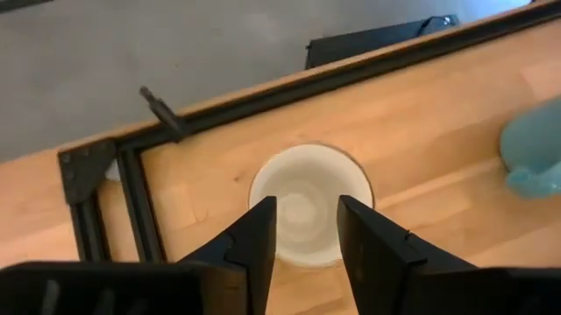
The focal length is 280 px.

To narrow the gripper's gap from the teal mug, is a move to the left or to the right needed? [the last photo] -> Right.
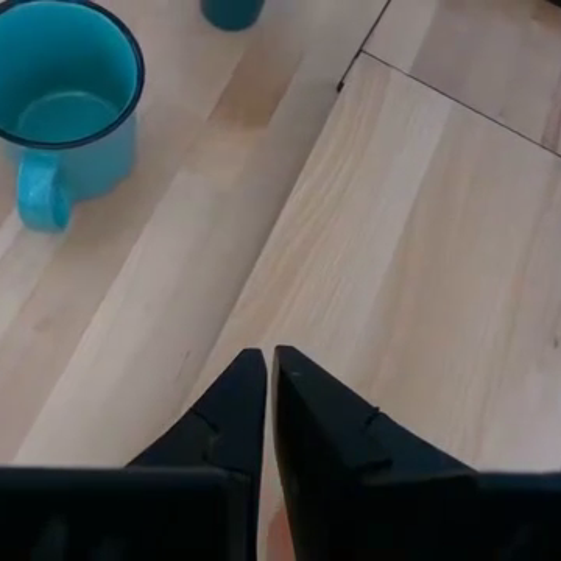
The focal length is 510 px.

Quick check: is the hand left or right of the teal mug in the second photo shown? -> Right.
